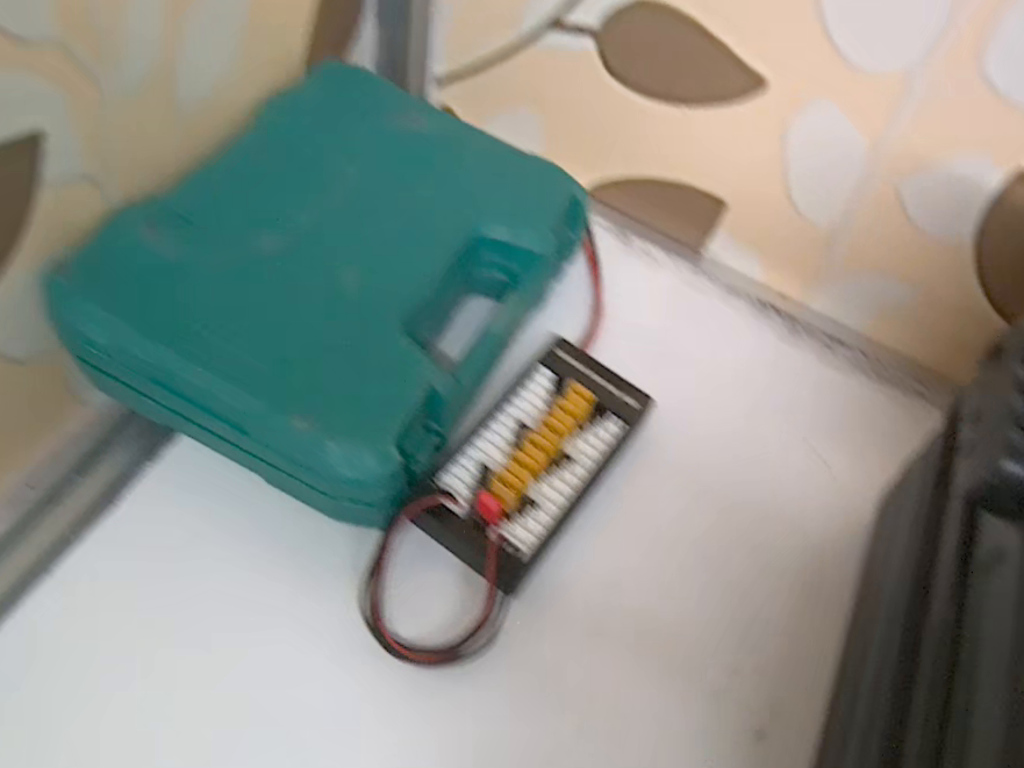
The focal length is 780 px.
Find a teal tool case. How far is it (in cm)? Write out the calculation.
Location: (256, 306)
Edges: (180, 181), (483, 380)
Size in pixels = √((483 - 180)² + (380 - 181)²) = 363 px
Actual size ≈ 18.1 cm
Distance = focal length × actual size / size in pixels = 780 × 18.1 / 363 = 38.9 cm
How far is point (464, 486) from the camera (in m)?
0.383
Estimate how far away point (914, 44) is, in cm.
42.3
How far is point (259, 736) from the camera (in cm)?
32.2
